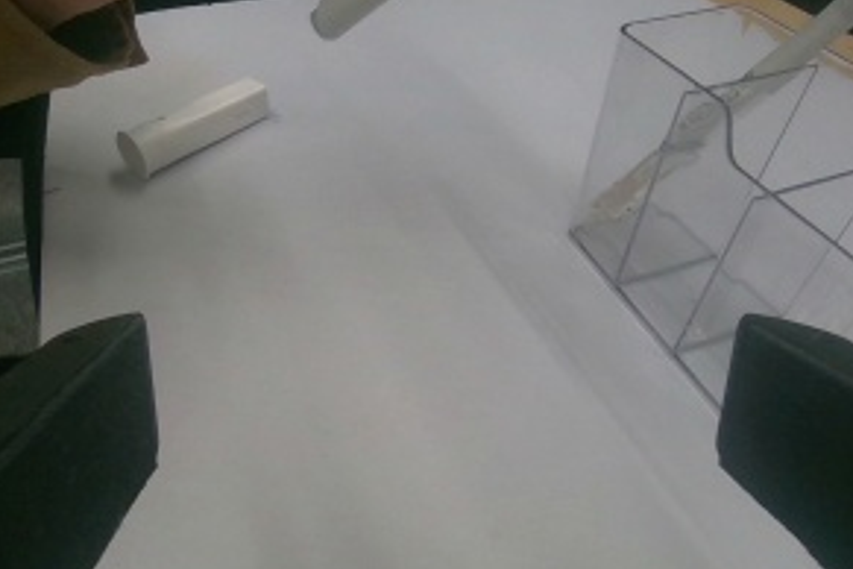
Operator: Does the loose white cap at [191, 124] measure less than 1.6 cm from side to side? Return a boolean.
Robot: false
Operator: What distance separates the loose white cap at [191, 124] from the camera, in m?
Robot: 0.347 m
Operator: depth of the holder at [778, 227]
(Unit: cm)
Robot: 19.4 cm
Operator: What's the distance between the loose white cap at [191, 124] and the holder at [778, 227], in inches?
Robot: 11.0 in
